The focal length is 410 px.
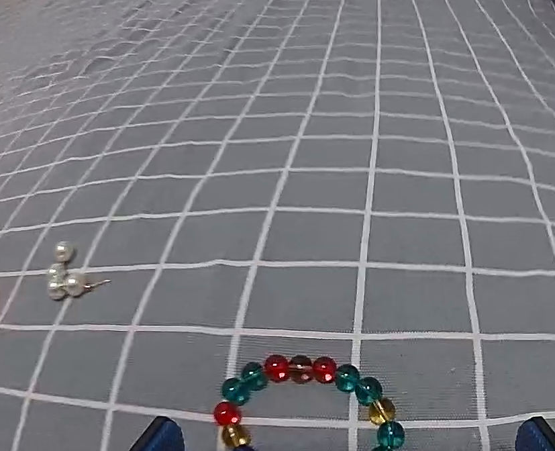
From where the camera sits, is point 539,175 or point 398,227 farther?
point 539,175

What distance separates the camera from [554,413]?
119 mm

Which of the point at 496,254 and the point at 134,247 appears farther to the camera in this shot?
the point at 134,247

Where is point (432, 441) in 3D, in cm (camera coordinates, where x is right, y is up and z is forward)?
(5.4, -7.6, 12.4)

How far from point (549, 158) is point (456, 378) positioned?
185 mm

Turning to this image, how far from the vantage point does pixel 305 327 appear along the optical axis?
0.165 m

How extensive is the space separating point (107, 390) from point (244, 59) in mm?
335

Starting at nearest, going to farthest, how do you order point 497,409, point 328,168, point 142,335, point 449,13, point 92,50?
1. point 497,409
2. point 142,335
3. point 328,168
4. point 449,13
5. point 92,50

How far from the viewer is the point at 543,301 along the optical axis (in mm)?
155

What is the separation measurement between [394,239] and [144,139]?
0.664 ft

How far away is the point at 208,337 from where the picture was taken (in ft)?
0.552

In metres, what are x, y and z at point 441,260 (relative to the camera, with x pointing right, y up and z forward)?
(0.076, -0.015, 0.181)

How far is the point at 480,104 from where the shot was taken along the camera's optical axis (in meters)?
0.292

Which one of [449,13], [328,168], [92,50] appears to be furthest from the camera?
[92,50]

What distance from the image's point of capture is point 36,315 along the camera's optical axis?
191 mm

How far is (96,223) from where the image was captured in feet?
0.769

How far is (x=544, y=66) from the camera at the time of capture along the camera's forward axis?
0.358m

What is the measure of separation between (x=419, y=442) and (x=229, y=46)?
16.53 inches

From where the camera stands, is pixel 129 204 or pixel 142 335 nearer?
pixel 142 335

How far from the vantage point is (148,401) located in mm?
150

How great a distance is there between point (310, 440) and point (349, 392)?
0.078 feet

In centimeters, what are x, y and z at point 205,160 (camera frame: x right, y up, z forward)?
(-4.7, 4.3, 26.4)

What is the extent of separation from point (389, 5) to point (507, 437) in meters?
0.537
